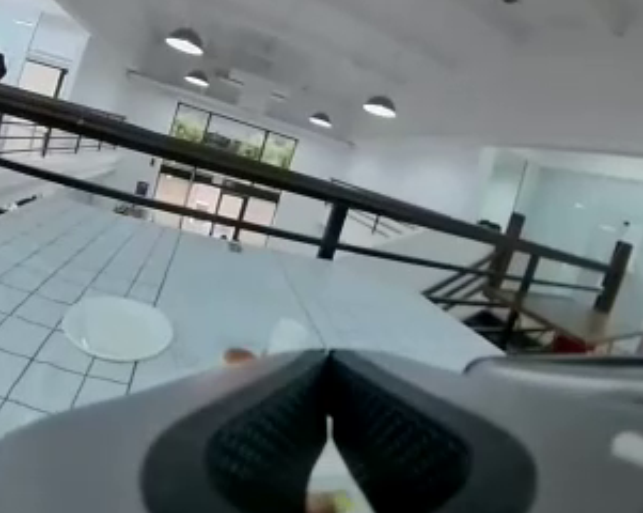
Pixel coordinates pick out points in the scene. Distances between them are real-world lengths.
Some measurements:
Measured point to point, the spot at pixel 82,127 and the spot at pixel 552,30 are 4.534 metres apart.
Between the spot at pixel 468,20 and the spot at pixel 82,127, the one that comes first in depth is the spot at pixel 82,127.
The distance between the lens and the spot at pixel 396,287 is 1.071 metres.
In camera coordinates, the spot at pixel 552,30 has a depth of 2.695 metres.
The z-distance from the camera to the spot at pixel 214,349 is 0.466 metres.
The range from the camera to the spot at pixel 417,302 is 0.975 metres.
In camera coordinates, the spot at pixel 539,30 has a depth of 2.785 metres.
